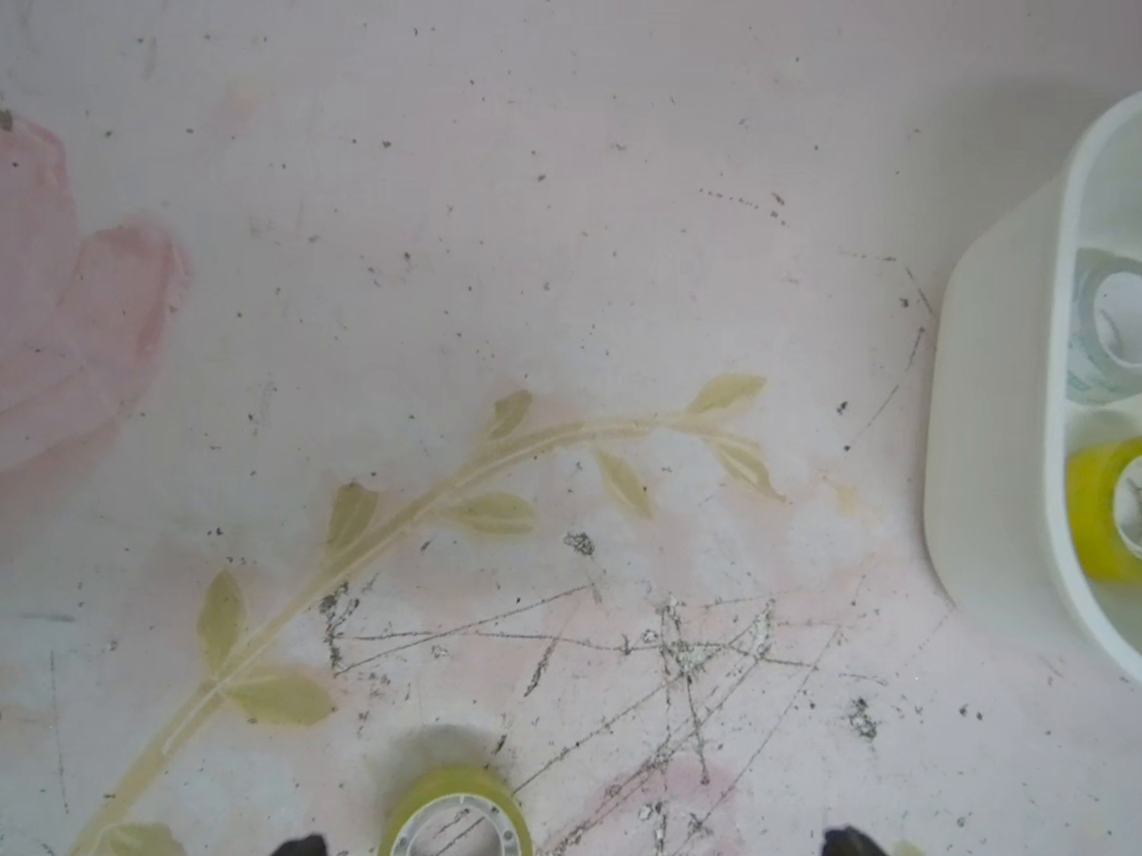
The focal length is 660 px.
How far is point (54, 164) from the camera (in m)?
0.195
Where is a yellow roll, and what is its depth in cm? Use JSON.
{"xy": [1137, 486], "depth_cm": 24.4}
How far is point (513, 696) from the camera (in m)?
0.202
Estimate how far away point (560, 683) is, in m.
0.205
